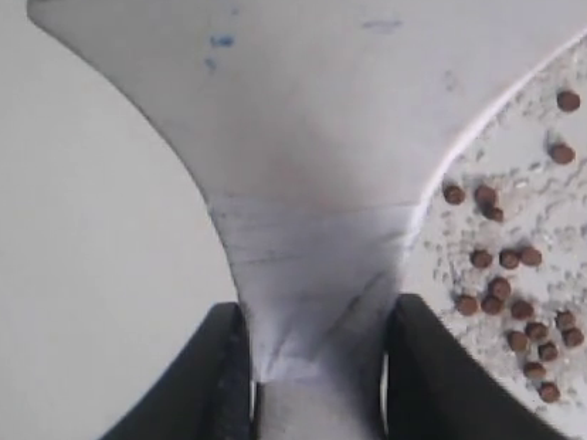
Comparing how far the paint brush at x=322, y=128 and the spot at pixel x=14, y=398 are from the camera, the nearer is the paint brush at x=322, y=128.
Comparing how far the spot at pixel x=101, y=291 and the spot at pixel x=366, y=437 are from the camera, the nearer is the spot at pixel x=366, y=437.
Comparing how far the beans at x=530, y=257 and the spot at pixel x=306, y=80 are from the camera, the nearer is the spot at pixel x=306, y=80.
